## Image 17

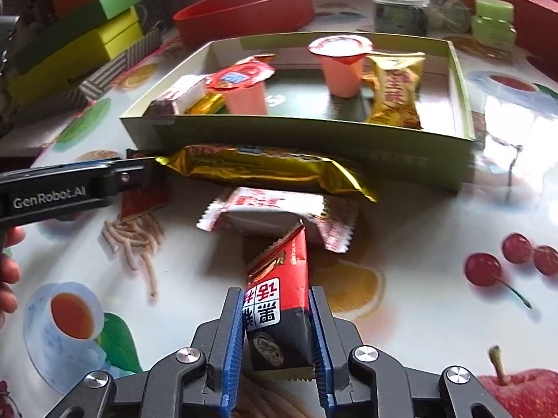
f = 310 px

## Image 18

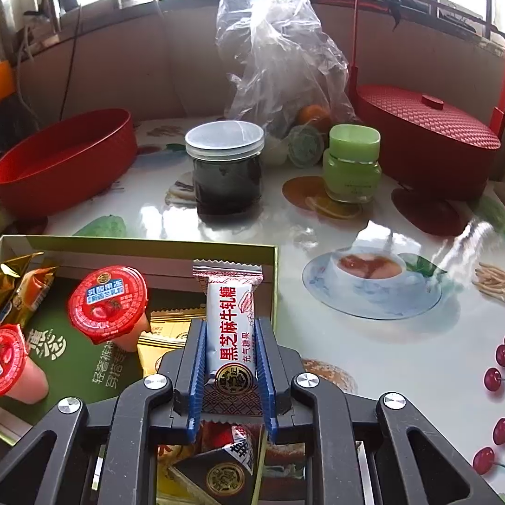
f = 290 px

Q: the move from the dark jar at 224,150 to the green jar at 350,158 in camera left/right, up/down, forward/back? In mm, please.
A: 108 to the right, 0 down, 4 forward
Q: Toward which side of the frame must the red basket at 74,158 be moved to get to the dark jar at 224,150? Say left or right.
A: right
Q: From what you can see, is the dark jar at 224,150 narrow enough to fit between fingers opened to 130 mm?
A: yes
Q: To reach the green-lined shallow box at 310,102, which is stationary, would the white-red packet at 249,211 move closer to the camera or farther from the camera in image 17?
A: farther
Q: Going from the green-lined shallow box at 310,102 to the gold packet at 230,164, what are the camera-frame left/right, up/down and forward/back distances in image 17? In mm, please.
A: 53 to the left, 61 down, 58 back
